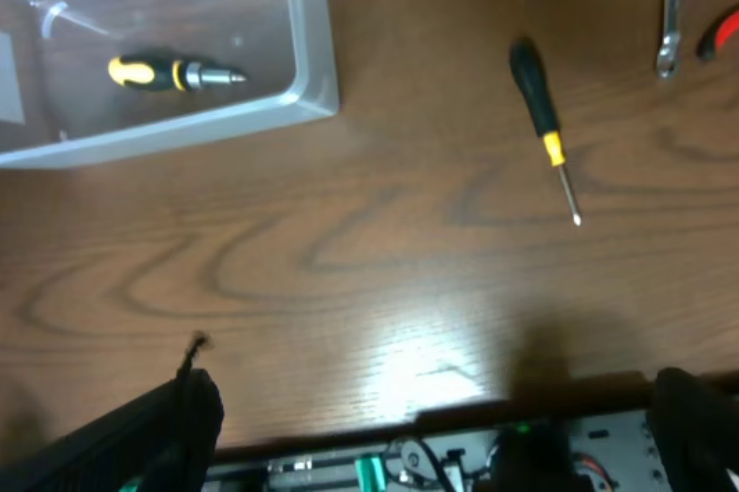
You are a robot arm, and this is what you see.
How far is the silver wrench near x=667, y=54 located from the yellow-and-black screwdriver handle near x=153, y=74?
They're about 418 millimetres apart.

